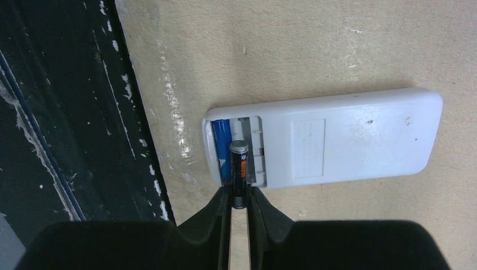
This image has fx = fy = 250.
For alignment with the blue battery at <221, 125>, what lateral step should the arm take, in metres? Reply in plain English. The lateral offset of the blue battery at <221, 125> from the gripper fingertips is 0.010m to the left.
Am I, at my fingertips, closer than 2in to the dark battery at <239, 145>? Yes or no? Yes.
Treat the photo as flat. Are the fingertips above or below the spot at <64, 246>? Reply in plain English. The fingertips appear above the spot at <64, 246> in the photo.
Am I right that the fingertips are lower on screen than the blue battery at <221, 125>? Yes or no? Yes.
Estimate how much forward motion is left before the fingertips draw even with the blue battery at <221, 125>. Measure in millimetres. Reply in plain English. The along-axis distance from the fingertips to the blue battery at <221, 125> works out to 16mm.
